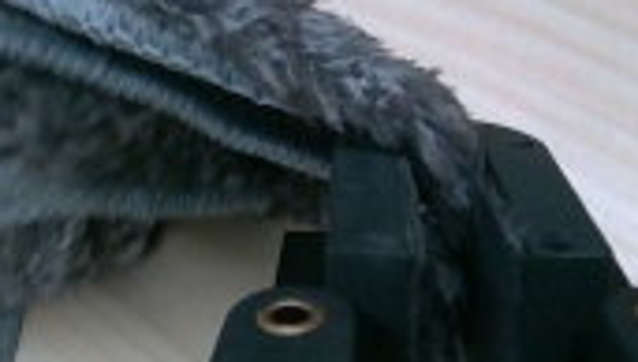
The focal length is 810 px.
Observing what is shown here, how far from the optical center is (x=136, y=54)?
0.319 ft

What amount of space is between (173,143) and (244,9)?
1.78 inches

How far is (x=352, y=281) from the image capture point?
78mm

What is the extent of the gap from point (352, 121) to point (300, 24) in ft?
0.05

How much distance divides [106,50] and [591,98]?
0.15 metres

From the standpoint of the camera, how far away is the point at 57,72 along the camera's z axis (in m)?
0.12

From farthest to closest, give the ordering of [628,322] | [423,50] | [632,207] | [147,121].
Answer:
[423,50], [632,207], [147,121], [628,322]

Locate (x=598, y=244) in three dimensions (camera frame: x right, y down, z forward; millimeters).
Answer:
(28, 6, 79)

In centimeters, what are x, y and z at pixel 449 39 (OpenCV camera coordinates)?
(3.8, -4.1, 22.8)

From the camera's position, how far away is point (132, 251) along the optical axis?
200mm

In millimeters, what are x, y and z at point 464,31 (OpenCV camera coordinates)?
(42, -43, 228)

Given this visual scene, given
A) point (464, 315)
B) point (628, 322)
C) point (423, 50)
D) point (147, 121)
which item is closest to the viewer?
point (628, 322)

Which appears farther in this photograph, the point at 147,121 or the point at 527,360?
the point at 147,121

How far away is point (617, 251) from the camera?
0.632 ft

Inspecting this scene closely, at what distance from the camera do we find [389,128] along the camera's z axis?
0.319ft

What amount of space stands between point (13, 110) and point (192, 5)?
44mm

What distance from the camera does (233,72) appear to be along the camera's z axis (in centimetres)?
9.6

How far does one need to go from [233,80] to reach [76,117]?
0.138 feet

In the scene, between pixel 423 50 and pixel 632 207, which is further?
pixel 423 50

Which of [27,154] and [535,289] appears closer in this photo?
[535,289]

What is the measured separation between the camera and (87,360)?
0.19 metres

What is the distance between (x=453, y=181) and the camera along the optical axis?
3.81 inches

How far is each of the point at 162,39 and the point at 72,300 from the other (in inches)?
4.74
